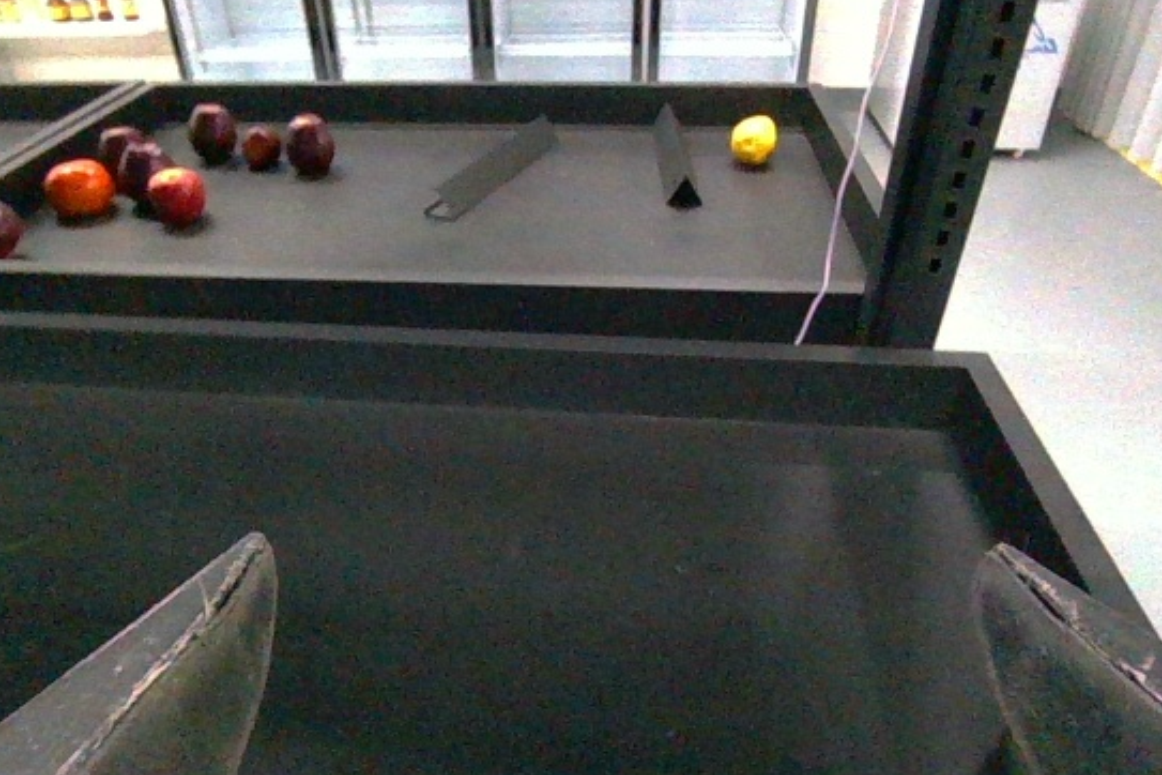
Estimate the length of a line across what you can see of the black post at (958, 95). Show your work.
Actual size ≈ 7.2 cm
Edges: (909, 80), (1003, 109)
Apparent size = √((1003 - 909)² + (109 - 80)²) = 98 px
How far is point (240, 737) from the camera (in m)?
0.088
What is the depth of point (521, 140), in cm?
134.0
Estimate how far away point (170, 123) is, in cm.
151.9
